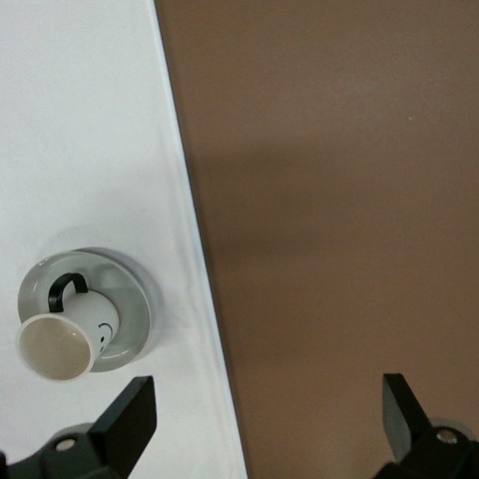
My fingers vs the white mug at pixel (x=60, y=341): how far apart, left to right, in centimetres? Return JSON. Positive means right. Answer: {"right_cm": -27.7}
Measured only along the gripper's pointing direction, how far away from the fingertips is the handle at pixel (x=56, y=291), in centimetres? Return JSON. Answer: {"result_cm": 30.4}
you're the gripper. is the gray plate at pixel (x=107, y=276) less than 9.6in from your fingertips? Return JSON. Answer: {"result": false}
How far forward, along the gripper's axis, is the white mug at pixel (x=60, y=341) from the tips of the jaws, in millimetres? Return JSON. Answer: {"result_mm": 304}
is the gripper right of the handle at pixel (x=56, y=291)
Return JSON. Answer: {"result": true}
